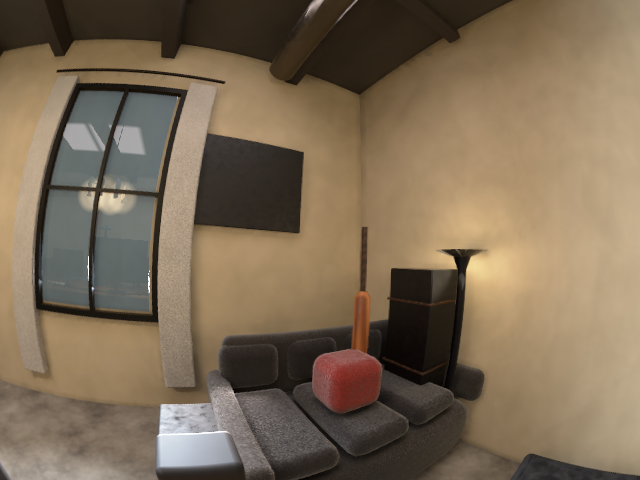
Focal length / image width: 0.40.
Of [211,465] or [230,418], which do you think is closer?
[211,465]

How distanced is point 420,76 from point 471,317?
2.10m

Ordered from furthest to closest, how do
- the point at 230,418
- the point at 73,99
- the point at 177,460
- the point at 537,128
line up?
the point at 73,99 > the point at 537,128 > the point at 230,418 > the point at 177,460

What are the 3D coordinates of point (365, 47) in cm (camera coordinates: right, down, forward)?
(43.7, -184.9, 191.4)

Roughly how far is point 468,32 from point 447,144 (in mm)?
1100

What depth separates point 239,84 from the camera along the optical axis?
2.01 meters

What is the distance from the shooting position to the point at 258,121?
2.10 m

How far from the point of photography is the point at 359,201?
2615 mm

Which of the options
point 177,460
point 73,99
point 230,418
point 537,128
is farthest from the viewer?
point 73,99

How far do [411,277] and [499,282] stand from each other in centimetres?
59.1

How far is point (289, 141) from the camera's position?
225.0cm

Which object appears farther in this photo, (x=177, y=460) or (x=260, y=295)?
(x=260, y=295)

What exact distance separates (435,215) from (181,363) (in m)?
2.27

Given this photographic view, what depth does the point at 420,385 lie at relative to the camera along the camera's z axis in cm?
133.4

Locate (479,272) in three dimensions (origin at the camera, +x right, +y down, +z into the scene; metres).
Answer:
(1.052, 0.214, 1.431)

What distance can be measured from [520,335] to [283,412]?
1.42 m

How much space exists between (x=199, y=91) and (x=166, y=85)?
0.36 meters

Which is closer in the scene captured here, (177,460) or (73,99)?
(177,460)

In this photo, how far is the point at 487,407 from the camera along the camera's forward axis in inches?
46.05

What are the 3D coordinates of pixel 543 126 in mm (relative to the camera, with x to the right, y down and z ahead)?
(1365, -693, 1003)

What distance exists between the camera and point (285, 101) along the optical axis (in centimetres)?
224.4

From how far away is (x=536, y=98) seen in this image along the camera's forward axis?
1.01m

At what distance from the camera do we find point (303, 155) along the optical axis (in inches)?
89.00
